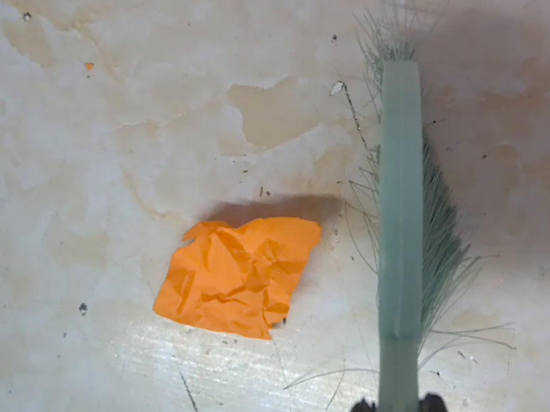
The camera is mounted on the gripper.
The surface at column 10, row 73 is how far from the camera? No need to be exact. Don't use digits. twenty-four centimetres
Please verify whether the lens is less than 11 centimetres from the surface at column 166, row 373. Answer yes or no. no
Estimate the distance between the camera and the surface at column 252, row 121. No need to be exact. Don't use digits. twenty-one centimetres
What depth does the camera see the surface at column 75, row 144 at? No need to be exact. Don't use digits. twenty-four centimetres
Estimate, in the real 3D scene, the distance from the surface at column 155, row 353 to the surface at column 75, row 144. No need to be exact. Don't use digits. nine centimetres
